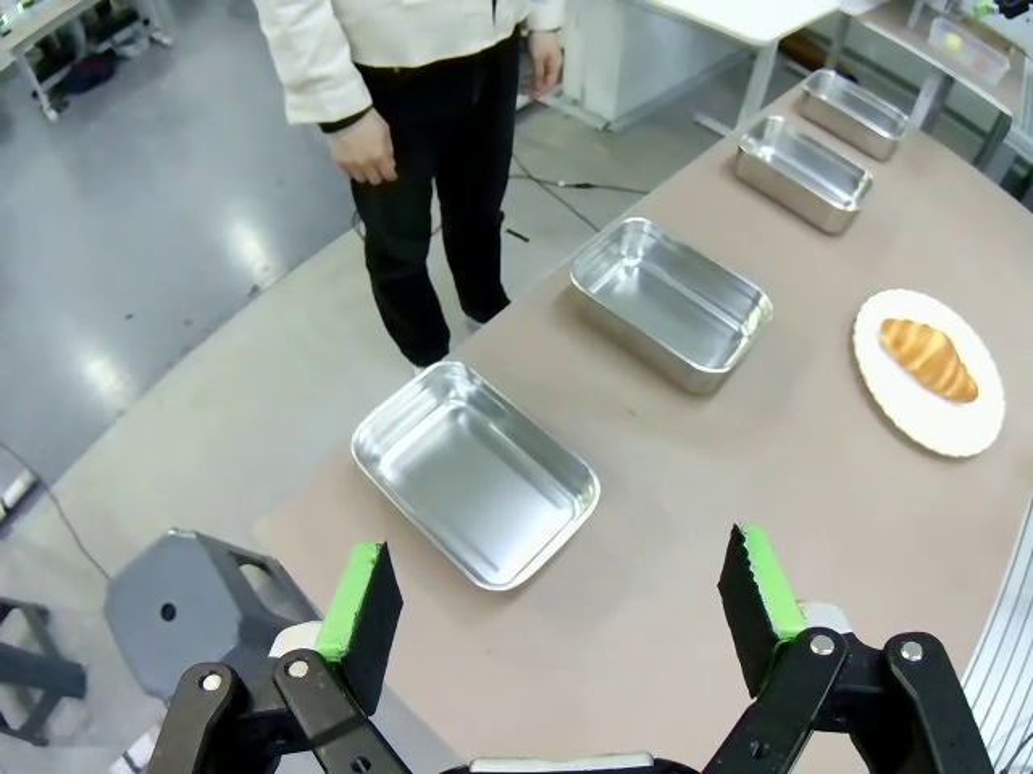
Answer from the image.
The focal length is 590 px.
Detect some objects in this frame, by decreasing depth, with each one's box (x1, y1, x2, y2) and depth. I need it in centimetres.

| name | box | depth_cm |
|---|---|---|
| gray plastic stool | [105, 531, 320, 700] | 86.6 |
| metal tray | [801, 69, 909, 161] | 81.6 |
| metal tray | [736, 116, 873, 234] | 73.5 |
| metal tray | [571, 218, 773, 393] | 59.3 |
| croissant bread | [880, 319, 978, 403] | 53.2 |
| white plate | [854, 290, 1006, 458] | 51.5 |
| metal tray | [352, 361, 600, 590] | 49.8 |

